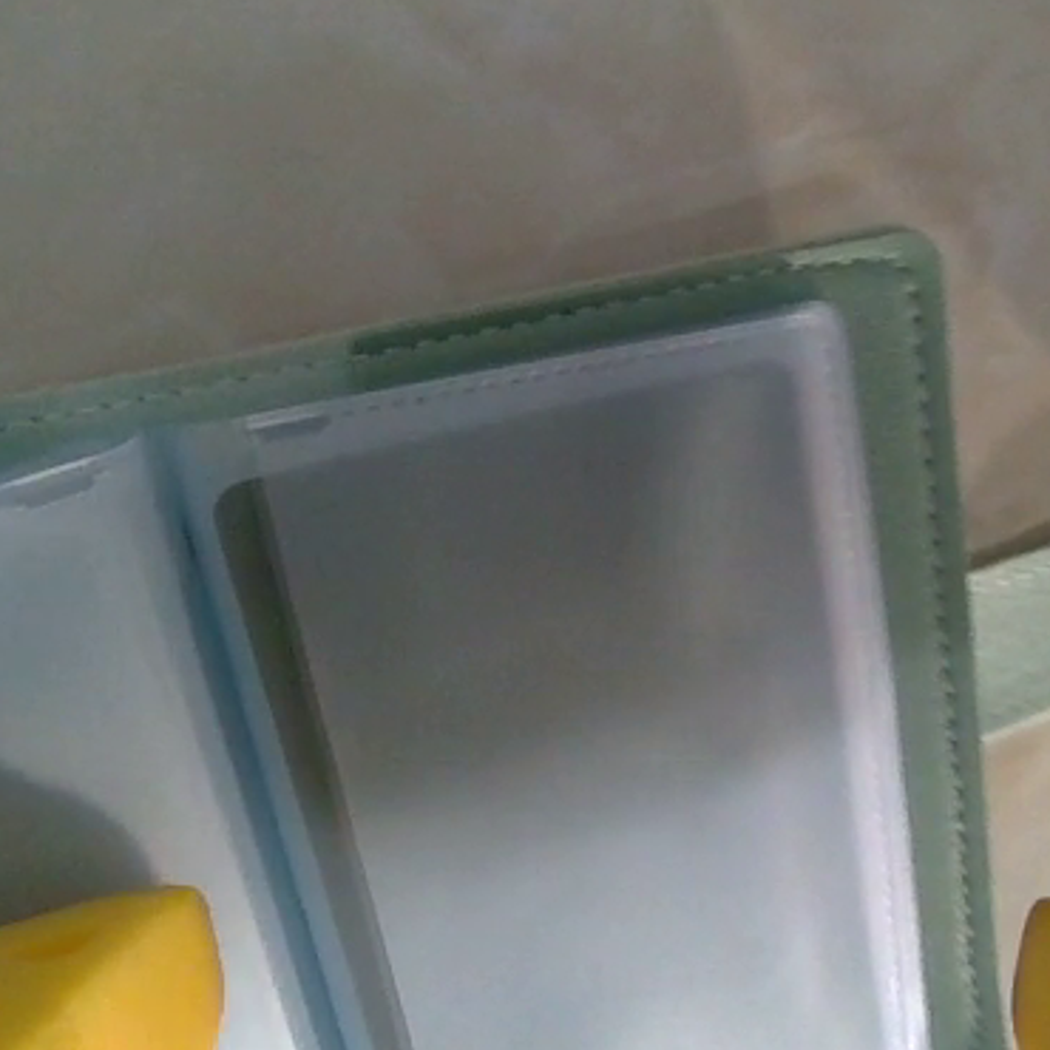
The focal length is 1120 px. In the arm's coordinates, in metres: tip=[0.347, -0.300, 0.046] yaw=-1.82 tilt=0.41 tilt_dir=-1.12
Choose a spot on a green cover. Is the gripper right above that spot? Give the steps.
Green cover: pixel (883, 279)
Spot straight below the gripper: (563, 861)
Gap right in the picture ≈ 0.036 m
Gap up in the picture ≈ 0.057 m
Picture right, in the arm's axes = (cos(yaw), sin(yaw)) = (cos(-1.82), sin(-1.82)) = (-0.247, -0.969)
Picture up, in the arm's axes = (-sin(yaw), cos(yaw)) = (0.969, -0.247)
Move = gap right × picture right + gap up × picture up = 0.036 × (-0.247, -0.969) + 0.057 × (0.969, -0.247) = (0.046, -0.049) m
Target = tip + move = (0.347, -0.300) + (0.046, -0.049) = (0.393, -0.349) m
Distance to move = √(0.046² + (-0.049)²) = 0.067 m
Lined up (within 0.02 m)? 0.067 ≥ 0.02, so no
